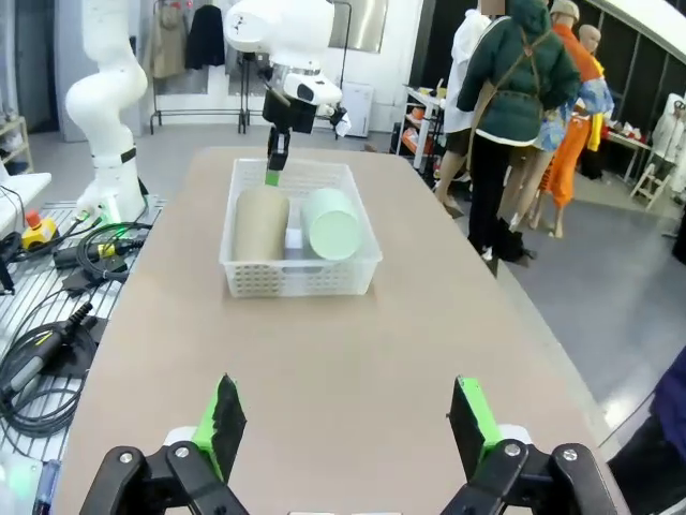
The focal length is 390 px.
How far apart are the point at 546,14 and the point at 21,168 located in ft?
13.269

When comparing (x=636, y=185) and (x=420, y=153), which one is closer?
(x=420, y=153)

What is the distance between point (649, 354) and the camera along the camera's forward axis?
67.25 inches

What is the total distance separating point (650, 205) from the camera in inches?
147.66

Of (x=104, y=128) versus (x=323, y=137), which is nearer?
(x=104, y=128)

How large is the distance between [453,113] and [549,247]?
1.194m

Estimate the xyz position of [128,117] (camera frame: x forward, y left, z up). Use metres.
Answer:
(3.322, 2.209, 1.574)

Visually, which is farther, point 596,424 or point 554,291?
point 554,291

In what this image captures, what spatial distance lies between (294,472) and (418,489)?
4.72 inches

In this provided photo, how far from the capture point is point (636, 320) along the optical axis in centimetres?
196.2

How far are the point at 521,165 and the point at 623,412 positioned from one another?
1.478 metres

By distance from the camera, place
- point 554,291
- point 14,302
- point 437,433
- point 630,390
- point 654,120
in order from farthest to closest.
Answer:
point 654,120 > point 554,291 > point 630,390 > point 14,302 > point 437,433

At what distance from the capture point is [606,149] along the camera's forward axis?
4193 millimetres

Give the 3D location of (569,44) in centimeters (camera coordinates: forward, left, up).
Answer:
(156.4, -119.4, 120.6)

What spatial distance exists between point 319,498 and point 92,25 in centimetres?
92.1

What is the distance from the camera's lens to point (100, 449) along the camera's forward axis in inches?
12.12

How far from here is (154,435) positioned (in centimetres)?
33.7

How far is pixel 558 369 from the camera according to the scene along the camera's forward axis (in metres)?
1.588

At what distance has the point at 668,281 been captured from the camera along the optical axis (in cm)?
242.9

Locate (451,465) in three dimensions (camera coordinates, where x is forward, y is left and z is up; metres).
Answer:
(0.353, -0.109, -0.196)

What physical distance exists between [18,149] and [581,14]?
19.973 ft

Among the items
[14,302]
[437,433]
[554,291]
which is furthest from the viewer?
[554,291]

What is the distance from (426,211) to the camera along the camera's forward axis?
805 mm
